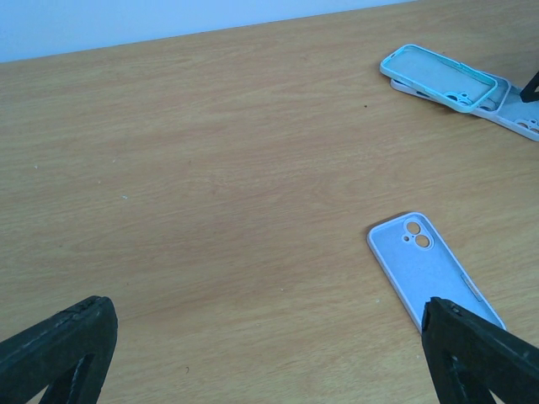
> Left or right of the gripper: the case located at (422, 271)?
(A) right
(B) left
A
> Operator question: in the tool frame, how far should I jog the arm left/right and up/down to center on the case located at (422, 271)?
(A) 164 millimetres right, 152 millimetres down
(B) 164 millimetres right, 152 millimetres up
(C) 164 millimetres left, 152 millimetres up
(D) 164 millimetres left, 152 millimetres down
A
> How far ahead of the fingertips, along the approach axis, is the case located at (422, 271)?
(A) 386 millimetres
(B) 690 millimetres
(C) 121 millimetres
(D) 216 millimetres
D
